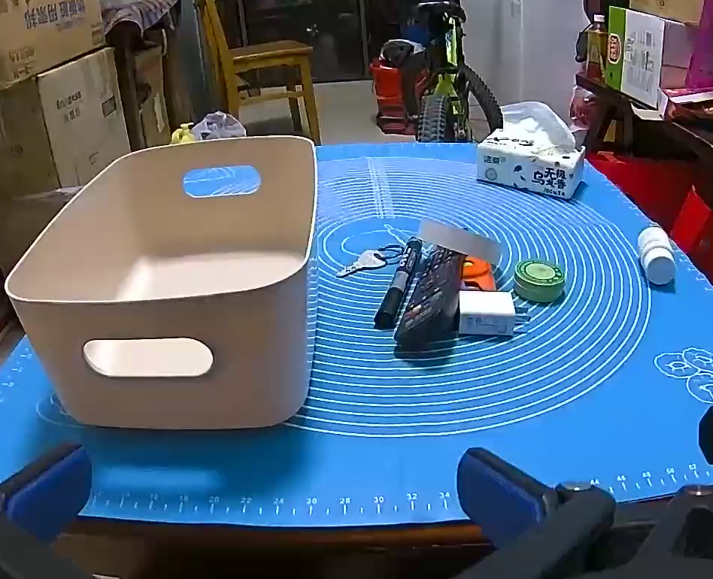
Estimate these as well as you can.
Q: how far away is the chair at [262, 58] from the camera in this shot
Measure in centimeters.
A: I'd estimate 209.9 centimeters.
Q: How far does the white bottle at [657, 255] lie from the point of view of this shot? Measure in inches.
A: 19.6 inches or so.
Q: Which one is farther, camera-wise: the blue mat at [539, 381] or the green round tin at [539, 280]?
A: My answer is the green round tin.
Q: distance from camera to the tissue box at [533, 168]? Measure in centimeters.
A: It's 69.0 centimeters away.
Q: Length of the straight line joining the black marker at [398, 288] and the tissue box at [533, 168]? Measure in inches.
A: About 12.5 inches.
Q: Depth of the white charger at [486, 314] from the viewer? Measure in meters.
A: 0.441 meters or so.
